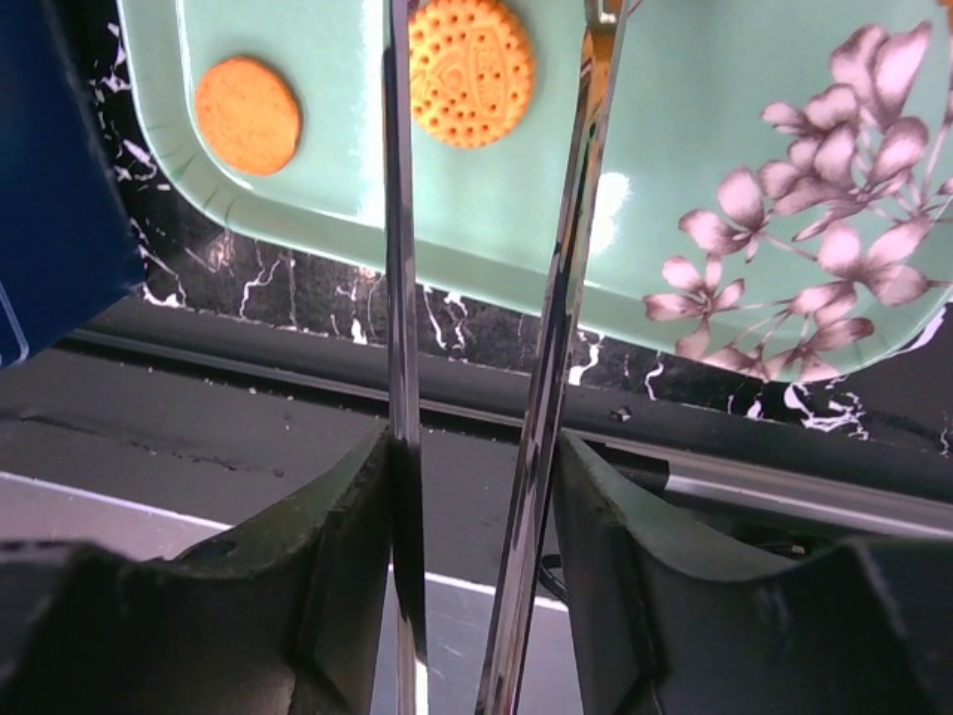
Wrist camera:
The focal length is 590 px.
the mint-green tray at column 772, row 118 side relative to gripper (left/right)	Right.
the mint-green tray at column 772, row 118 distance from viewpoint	19 centimetres.
